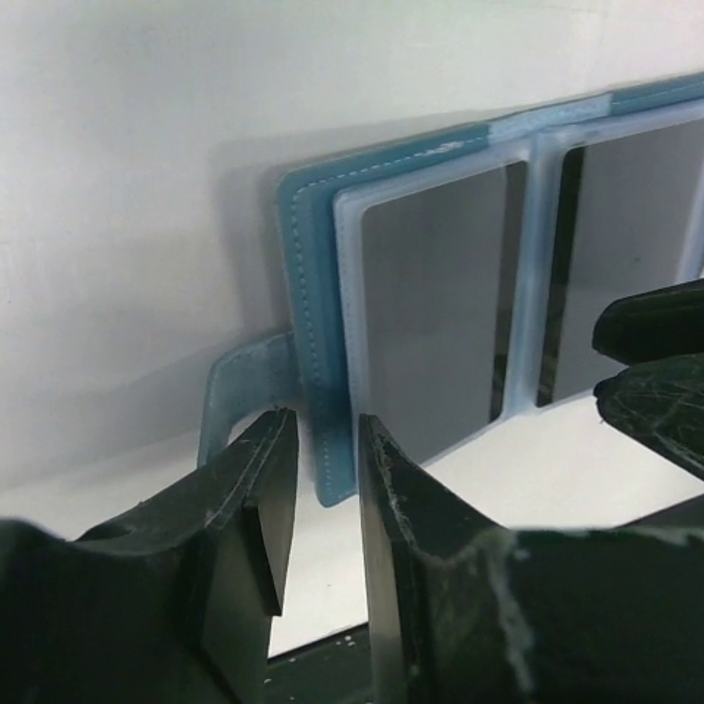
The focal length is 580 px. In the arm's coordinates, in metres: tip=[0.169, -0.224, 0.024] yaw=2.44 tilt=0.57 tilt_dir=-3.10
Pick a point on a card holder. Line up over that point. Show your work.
Card holder: pixel (458, 257)
Where the gripper would land: (323, 418)
Error right in the image ≈ 0.037 m
Error up in the image ≈ 0.039 m
Image right, in the arm's axes = (cos(yaw), sin(yaw)) = (cos(2.44), sin(2.44)) = (-0.764, 0.645)
Image up, in the arm's axes = (-sin(yaw), cos(yaw)) = (-0.645, -0.764)
Move = error right · image right + error up · image up = 0.037 · (-0.764, 0.645) + 0.039 · (-0.645, -0.764) = (-0.053, -0.006) m
New position = tip + move = (0.169, -0.224) + (-0.053, -0.006) = (0.116, -0.230) m
Distance to move = √((-0.053)² + (-0.006)²) = 0.053 m
Lined up before the move (within 0.02 m)? 0.053 ≥ 0.02, so no
